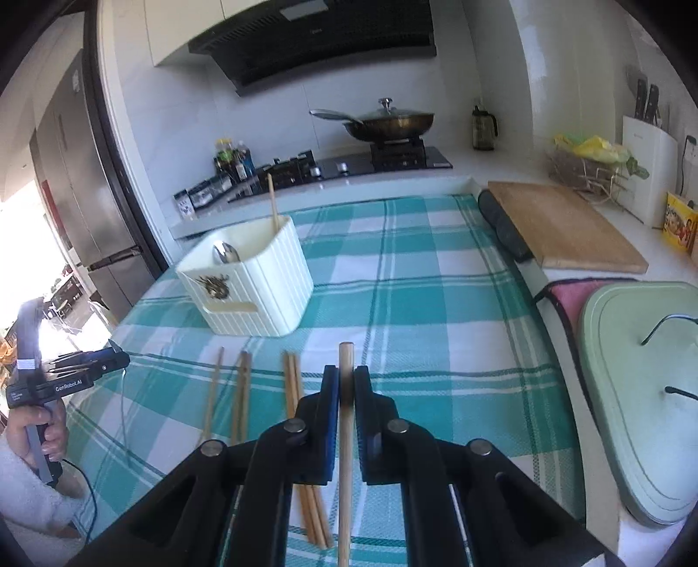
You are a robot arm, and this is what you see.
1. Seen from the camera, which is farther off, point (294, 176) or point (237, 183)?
Point (237, 183).
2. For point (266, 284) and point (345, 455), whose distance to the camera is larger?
Point (266, 284).
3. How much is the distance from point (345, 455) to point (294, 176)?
99.0 cm.
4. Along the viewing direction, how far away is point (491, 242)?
43.9 cm.
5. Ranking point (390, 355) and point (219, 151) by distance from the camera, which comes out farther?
Point (219, 151).
